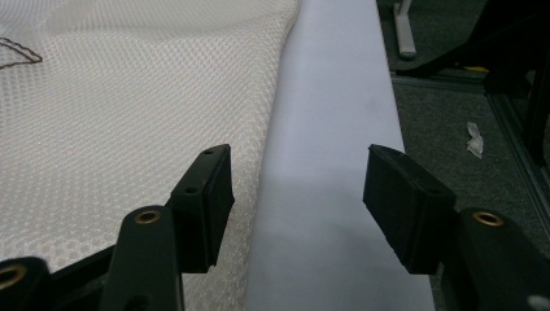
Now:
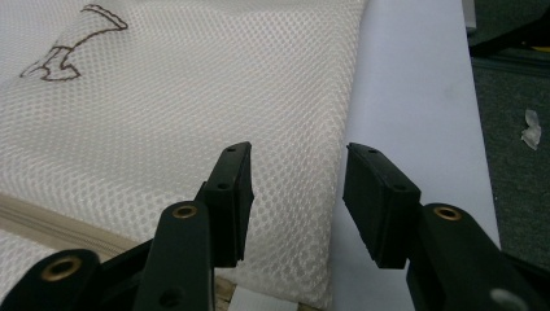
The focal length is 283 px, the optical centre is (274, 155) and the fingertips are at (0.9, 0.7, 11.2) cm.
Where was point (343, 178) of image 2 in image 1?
[263, 194]
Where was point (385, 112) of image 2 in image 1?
[307, 129]
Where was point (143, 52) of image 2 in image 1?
[58, 85]
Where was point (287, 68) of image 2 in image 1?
[207, 92]
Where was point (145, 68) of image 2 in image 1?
[61, 101]
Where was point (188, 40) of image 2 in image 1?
[108, 71]
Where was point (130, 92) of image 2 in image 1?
[45, 129]
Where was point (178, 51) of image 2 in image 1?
[97, 82]
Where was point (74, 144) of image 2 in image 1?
out of view
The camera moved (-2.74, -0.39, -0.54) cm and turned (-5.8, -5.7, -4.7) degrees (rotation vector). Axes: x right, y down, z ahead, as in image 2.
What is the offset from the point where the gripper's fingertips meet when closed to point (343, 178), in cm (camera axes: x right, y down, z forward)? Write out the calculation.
Same point in image 1: (263, 194)
Lens distortion: small
With the camera's turn undone = (263, 194) rotated by (5.8, 5.7, 4.7) degrees = (289, 165)
Shift in x = 289 - 343 = -54 px
Pixels from centre = 289 - 274 = 15 px
Depth = (focal length × move right - pixels from centre × move ahead) / shift = (283 × (-2.74) - 15 × (-0.54)) / (-54) = (-775.42 - (-8.1)) / (-54) = -767.32 / (-54) = 14.2 cm
Right of the camera = (x - centre x) × depth / focal length = (343 - 274) × 14.2 / 283 = 3.5 cm
Down from the camera = (y - centre y) × depth / focal length = (178 - 155) × 14.2 / 283 = 1.2 cm
From the fingertips = (right, down, depth) - fingertips = (3.5, 1.2, 14.2) - (0.9, 0.7, 11.2) = (2.6, 0.5, 3.0) cm
If I closed now, would that point be between the fingertips? no
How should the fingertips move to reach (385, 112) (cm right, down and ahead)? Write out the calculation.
Same point in image 1: (307, 129)
Lens distortion: small
With the camera's turn undone = (307, 129) rotated by (5.8, 5.7, 4.7) degrees = (340, 103)
Shift in x = 340 - 385 = -45 px
Pixels from centre = 340 - 274 = 66 px
Depth = (focal length × move right - pixels from centre × move ahead) / shift = (283 × (-2.74) - 66 × (-0.54)) / (-45) = (-775.42 - (-35.64)) / (-45) = -739.78 / (-45) = 16.4 cm
Right of the camera = (x - centre x) × depth / focal length = (385 - 274) × 16.4 / 283 = 6.4 cm
Down from the camera = (y - centre y) × depth / focal length = (112 - 155) × 16.4 / 283 = -2.5 cm
From the fingertips = (right, down, depth) - fingertips = (6.4, -2.5, 16.4) - (0.9, 0.7, 11.2) = (5.5, -3.2, 5.2) cm
If I closed now, would that point be between the fingertips? no
